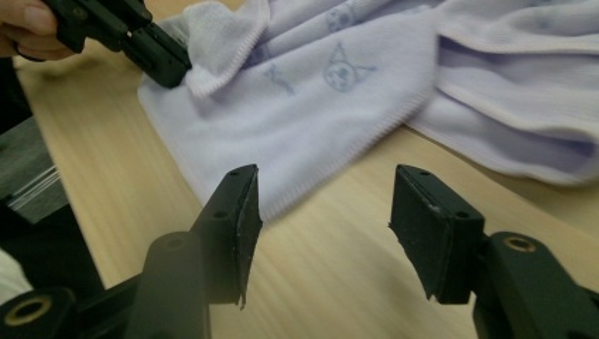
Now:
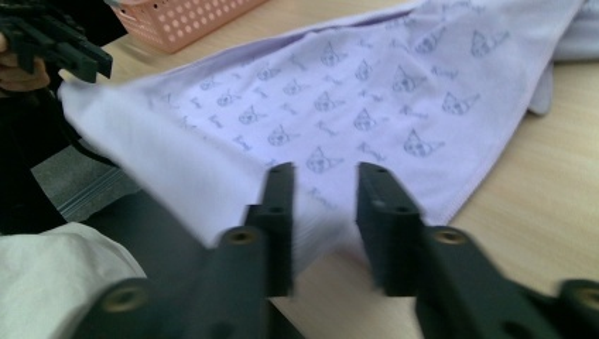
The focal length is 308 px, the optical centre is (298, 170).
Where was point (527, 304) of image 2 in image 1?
on the gripper
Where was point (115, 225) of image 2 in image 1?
[51, 253]
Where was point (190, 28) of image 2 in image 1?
out of view
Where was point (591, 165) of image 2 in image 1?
out of view
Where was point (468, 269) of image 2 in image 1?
on the gripper
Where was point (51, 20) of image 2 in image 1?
out of view
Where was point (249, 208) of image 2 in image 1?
on the gripper
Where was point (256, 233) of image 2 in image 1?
on the gripper
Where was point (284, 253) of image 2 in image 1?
on the gripper
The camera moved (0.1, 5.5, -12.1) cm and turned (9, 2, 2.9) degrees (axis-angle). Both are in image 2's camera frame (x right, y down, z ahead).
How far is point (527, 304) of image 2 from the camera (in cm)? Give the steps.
In image 1: it moves with the camera, so can't triangulate
Depth ~ 5.0 cm
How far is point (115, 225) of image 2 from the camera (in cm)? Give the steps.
In image 1: (51, 253)
Lens distortion: small
Corrected for the turn = (51, 253) rotated by (-9, -2, -2.9) degrees = (23, 325)
Disparity in y = 325 - 225 = 100 px
Pixels from centre = 325 - 170 = 155 px
Depth = (focal length * move down - pixels from centre * move ahead) / disparity = (308 * 5.5 - 155 * (-12.1)) / 100 = (1694 - (-1875.5)) / 100 = 3569.5 / 100 = 35.7 cm
